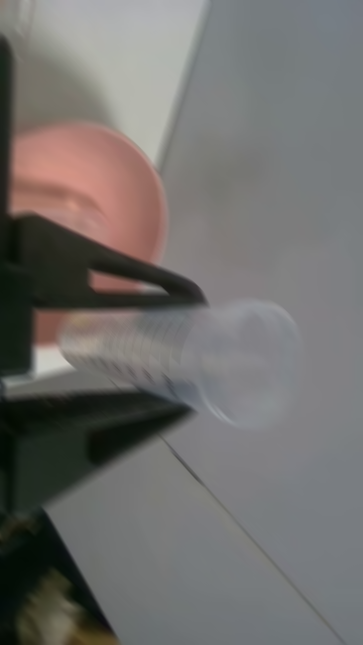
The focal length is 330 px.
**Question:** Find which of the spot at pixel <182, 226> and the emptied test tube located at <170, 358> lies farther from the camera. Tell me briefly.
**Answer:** The spot at pixel <182, 226>, by depth.

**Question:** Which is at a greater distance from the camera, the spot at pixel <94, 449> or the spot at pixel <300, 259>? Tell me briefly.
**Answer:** The spot at pixel <300, 259> is the farther one.

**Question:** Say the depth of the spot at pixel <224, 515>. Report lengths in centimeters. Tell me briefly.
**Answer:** Maybe 31.5 cm.

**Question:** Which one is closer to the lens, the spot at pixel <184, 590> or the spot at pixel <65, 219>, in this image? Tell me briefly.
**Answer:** The spot at pixel <65, 219>, it seems.

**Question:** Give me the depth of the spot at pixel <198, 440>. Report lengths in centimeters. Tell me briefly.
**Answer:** The spot at pixel <198, 440> sits about 32.3 cm away.

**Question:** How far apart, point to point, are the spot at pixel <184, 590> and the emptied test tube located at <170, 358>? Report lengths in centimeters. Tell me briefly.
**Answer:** 40.2 cm or so.

